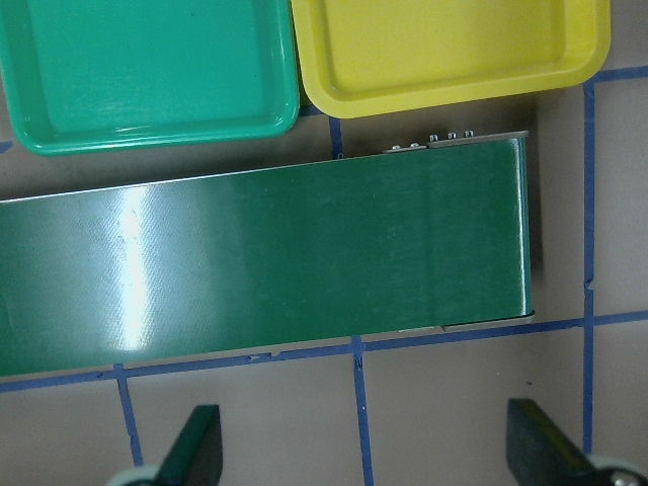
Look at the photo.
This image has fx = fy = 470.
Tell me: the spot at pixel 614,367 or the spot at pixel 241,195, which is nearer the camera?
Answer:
the spot at pixel 241,195
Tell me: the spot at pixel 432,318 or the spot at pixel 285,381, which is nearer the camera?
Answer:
the spot at pixel 432,318
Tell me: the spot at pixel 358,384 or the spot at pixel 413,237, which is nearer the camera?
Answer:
the spot at pixel 413,237
